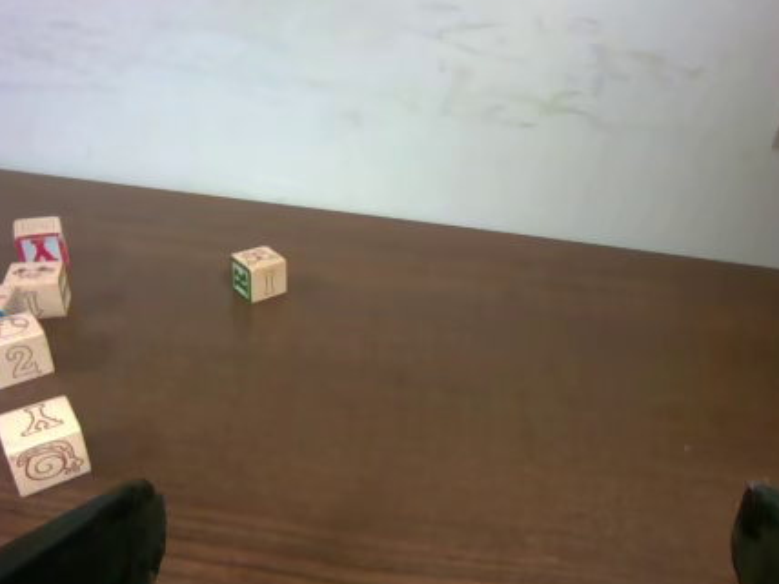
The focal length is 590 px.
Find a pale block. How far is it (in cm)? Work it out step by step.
Position in the image: (17, 361)
Opposite edges: (4, 319), (22, 380)
Apparent size = √((22 − 4)² + (380 − 319)²) = 64 px
Actual size ≈ 3.7 cm
Distance = focal length × actual size ÷ apparent size = 590 × 3.7 ÷ 64 = 34.1 cm
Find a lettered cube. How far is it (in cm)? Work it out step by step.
Position in the image: (40, 433)
Opposite edges: (30, 406), (56, 482)
Apparent size = √((56 − 30)² + (482 − 406)²) = 80 px
Actual size ≈ 3.9 cm
Distance = focal length × actual size ÷ apparent size = 590 × 3.9 ÷ 80 = 28.8 cm
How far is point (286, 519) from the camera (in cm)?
28.6
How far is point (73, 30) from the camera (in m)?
0.54
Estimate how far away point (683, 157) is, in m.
0.59
